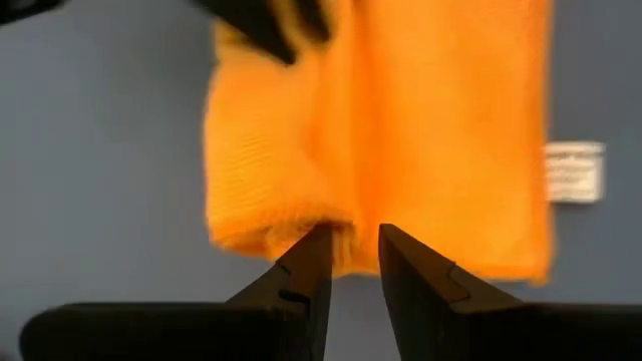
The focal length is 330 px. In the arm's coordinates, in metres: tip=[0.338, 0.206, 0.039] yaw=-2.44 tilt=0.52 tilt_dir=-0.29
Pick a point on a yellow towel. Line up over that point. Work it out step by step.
Yellow towel: pixel (386, 133)
Going straight down, the gripper lands at: (368, 231)
Offset right in the image ≈ 0.007 m
Offset up in the image ≈ 0.042 m
Image right, in the arm's axes = (cos(yaw), sin(yaw)) = (cos(-2.44), sin(-2.44)) = (-0.764, -0.645)
Image up, in the arm's axes = (-sin(yaw), cos(yaw)) = (0.645, -0.764)
Move = offset right * image right + offset up * image up = 0.007 * (-0.764, -0.645) + 0.042 * (0.645, -0.764) = (0.022, -0.037) m
Target = tip + move = (0.338, 0.206) + (0.022, -0.037) = (0.360, 0.169) m
Length of the move = sqrt(0.022^2 + (-0.037)^2) = 0.043 m
Lined up before the move (within 0.02 m)? 0.043 >= 0.02, so no
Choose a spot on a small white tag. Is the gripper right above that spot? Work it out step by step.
Small white tag: pixel (574, 156)
Going straight down, the gripper lands at: (368, 231)
Offset right in the image ≈ 0.080 m
Offset up in the image ≈ 0.029 m
Image right, in the arm's axes = (cos(yaw), sin(yaw)) = (cos(-2.44), sin(-2.44)) = (-0.764, -0.645)
Image up, in the arm's axes = (-sin(yaw), cos(yaw)) = (0.645, -0.764)
Move = offset right * image right + offset up * image up = 0.080 * (-0.764, -0.645) + 0.029 * (0.645, -0.764) = (-0.042, -0.074) m
Target = tip + move = (0.338, 0.206) + (-0.042, -0.074) = (0.296, 0.132) m
Length of the move = sqrt((-0.042)^2 + (-0.074)^2) = 0.085 m
Lined up (within 0.02 m)? 0.085 >= 0.02, so no
